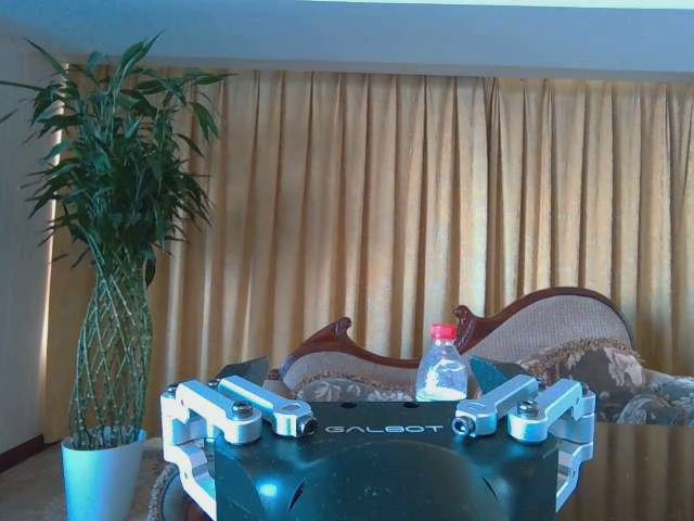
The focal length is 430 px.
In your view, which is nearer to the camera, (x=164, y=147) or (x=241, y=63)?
(x=164, y=147)

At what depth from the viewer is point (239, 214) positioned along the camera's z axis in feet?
8.570

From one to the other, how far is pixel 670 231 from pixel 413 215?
157.8cm

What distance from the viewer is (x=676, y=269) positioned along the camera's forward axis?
2.572 metres

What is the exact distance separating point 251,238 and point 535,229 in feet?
5.705

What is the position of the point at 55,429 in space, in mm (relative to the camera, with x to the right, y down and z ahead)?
(-1747, 973, 2530)

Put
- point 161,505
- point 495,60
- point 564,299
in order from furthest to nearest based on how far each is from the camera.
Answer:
1. point 495,60
2. point 564,299
3. point 161,505

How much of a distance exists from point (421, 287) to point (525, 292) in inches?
25.26

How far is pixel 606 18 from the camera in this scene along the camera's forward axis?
188.8 cm

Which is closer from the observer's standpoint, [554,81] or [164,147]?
[164,147]

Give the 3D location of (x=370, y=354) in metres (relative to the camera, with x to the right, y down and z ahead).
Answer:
(0.103, 0.414, 2.013)

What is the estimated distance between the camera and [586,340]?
69.28 inches

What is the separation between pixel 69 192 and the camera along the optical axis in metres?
1.817

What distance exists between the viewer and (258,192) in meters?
2.616

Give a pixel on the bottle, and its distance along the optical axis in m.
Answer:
[441, 366], 0.543 m

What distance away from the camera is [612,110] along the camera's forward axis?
262.6 centimetres

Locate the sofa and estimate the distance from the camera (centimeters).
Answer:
(510, 352), 193.2 centimeters

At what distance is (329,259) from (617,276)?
1758 millimetres

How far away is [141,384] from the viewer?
193.2 centimetres
